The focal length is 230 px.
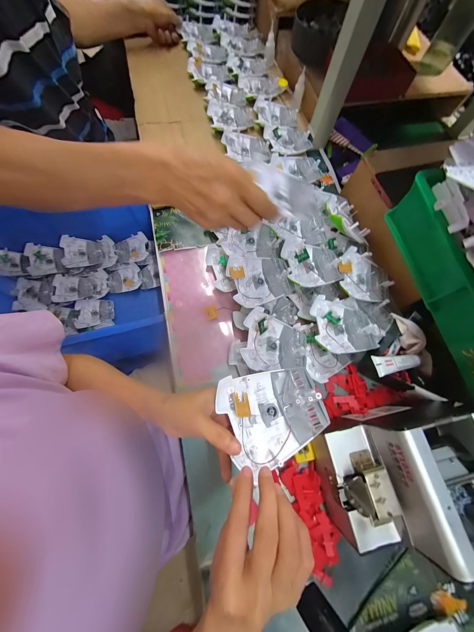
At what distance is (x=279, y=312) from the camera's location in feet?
1.367

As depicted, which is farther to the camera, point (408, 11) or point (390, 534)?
point (408, 11)

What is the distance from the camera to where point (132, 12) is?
23.78 inches

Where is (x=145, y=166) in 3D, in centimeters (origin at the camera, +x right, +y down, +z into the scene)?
(-9.6, -15.6, 23.6)

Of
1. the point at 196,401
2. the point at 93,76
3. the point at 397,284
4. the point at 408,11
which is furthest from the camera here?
the point at 93,76

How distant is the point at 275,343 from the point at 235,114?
0.595 metres

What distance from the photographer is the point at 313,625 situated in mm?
243

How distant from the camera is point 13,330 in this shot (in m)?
0.254

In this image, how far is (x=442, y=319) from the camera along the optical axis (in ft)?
1.086

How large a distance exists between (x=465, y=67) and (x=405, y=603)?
119.5 cm

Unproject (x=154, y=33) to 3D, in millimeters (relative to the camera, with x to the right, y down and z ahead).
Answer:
(-247, -842, 675)

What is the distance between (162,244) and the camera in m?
0.453

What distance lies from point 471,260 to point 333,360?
21.5 centimetres

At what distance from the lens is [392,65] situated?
22.98 inches

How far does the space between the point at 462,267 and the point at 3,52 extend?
0.710 metres

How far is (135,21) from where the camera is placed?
630 millimetres

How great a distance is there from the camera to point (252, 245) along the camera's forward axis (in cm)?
42.7

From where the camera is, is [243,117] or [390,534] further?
[243,117]

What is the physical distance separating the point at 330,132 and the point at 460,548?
2.371 feet

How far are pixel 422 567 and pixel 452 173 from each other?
19.53 inches

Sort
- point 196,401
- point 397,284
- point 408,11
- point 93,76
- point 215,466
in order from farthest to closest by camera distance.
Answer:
point 93,76
point 408,11
point 397,284
point 215,466
point 196,401

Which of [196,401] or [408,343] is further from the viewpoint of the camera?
[408,343]

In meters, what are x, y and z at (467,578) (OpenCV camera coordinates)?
(0.199, 0.226, 0.195)
